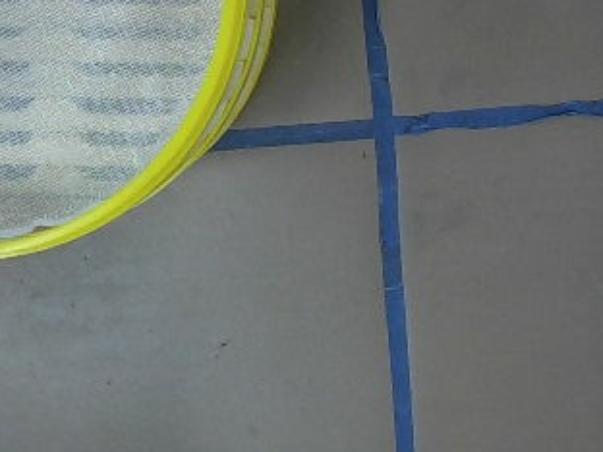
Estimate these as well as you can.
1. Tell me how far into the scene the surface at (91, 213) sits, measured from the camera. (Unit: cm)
Roughly 34.8cm
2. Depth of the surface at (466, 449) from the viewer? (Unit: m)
Roughly 0.484m
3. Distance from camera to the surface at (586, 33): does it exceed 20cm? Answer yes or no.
Yes
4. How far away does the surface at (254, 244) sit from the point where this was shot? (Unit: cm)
Roughly 46.8cm
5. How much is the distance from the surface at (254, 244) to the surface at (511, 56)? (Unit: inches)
Roughly 6.3in
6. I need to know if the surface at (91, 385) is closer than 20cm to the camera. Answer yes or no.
No
